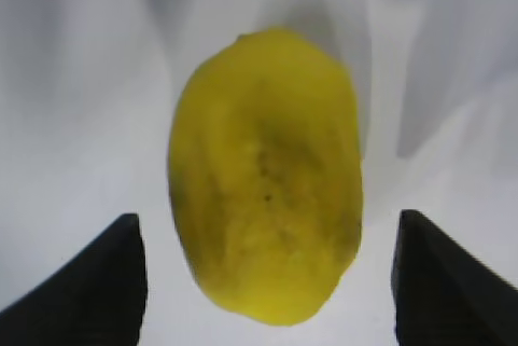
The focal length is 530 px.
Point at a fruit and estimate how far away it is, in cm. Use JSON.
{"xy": [264, 176], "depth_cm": 10.9}
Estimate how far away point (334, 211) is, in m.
0.114
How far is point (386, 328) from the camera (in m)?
0.173
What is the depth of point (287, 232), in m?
0.113
